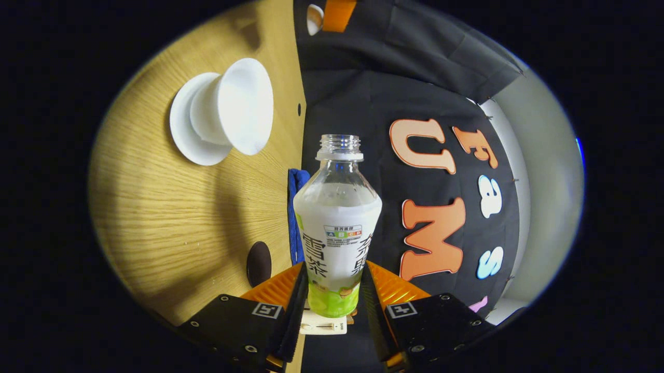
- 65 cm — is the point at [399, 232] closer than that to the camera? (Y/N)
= Y
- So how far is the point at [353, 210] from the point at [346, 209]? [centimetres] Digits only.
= 0.3
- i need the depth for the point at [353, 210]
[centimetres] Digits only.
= 8.6
